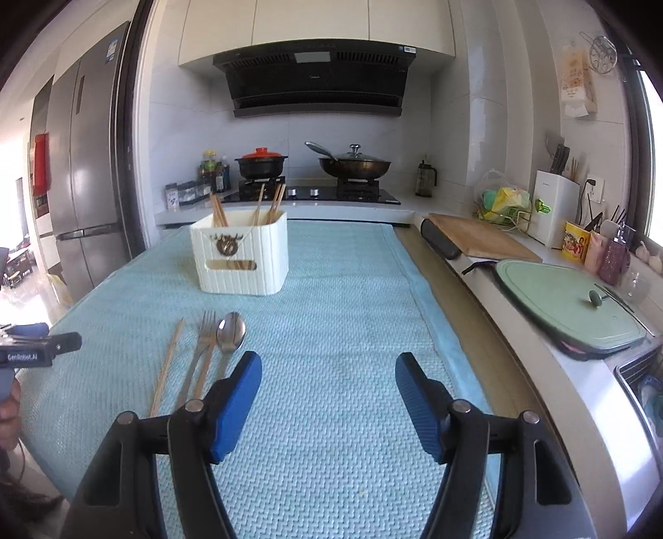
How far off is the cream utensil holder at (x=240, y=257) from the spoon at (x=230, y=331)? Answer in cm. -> around 13.3 cm
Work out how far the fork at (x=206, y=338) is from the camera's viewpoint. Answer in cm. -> around 32.6 cm
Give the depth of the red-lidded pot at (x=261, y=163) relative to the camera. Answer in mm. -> around 993 mm
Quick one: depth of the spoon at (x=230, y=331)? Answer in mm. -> around 322 mm
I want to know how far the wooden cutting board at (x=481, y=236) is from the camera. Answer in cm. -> around 53.0 cm
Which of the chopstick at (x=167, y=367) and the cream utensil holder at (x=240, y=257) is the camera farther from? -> the cream utensil holder
